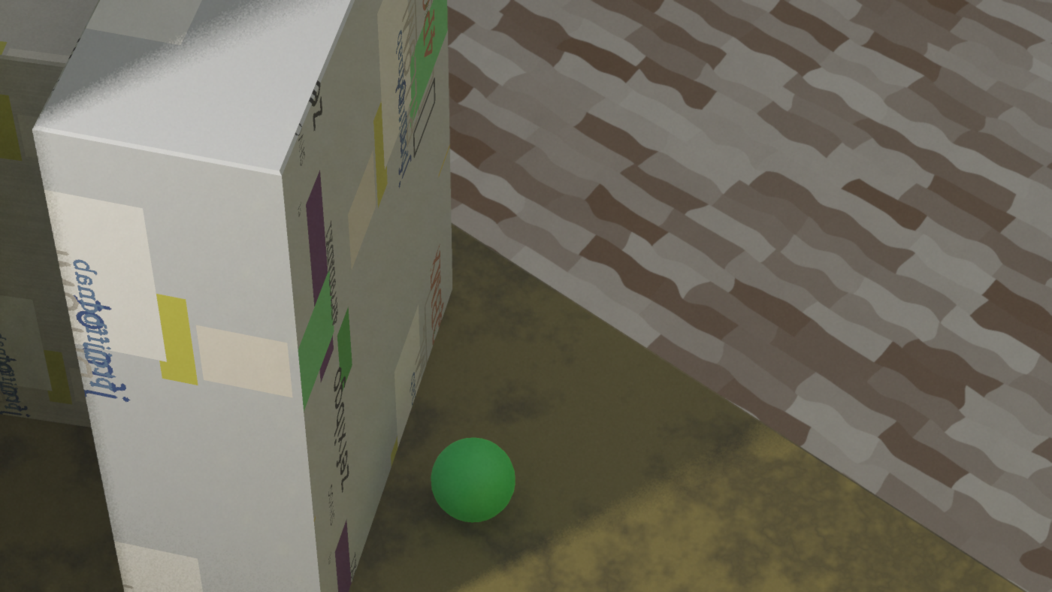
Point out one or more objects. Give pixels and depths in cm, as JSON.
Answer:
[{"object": "ball", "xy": [473, 479], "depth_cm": 80.8}]

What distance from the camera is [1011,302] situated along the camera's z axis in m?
2.084

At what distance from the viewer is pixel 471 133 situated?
7.228 ft

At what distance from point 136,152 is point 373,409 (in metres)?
0.184

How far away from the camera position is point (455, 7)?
7.564 feet

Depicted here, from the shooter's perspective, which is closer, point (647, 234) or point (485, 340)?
point (485, 340)

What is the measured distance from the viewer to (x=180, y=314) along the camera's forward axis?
2.223ft

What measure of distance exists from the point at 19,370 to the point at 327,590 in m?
0.137

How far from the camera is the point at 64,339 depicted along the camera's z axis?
81.6 centimetres

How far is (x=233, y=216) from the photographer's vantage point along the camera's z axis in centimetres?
64.1

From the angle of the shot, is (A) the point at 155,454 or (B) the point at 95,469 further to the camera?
(B) the point at 95,469

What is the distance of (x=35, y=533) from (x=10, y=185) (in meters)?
0.127

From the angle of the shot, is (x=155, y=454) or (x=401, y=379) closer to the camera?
(x=155, y=454)

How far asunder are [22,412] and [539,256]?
127.6cm

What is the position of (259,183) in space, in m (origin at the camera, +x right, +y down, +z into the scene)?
(-0.066, -0.028, 0.629)

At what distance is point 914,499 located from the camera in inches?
76.91

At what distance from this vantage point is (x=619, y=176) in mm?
2172

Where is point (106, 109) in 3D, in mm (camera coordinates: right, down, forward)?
(-106, -47, 638)
